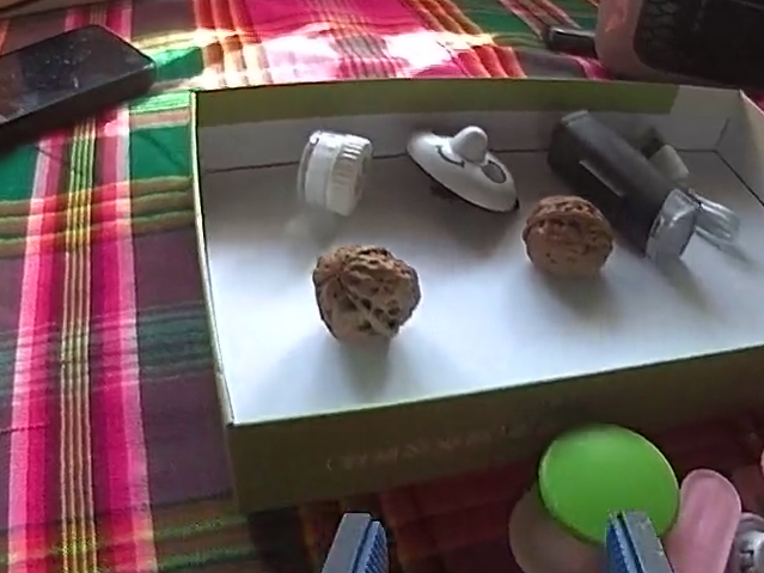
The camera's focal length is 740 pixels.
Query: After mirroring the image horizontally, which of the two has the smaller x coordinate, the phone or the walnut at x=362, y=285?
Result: the walnut
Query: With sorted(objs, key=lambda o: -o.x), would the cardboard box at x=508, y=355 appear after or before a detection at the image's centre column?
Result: before
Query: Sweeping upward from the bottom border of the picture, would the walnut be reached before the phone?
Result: yes
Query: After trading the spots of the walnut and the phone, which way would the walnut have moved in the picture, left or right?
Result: left
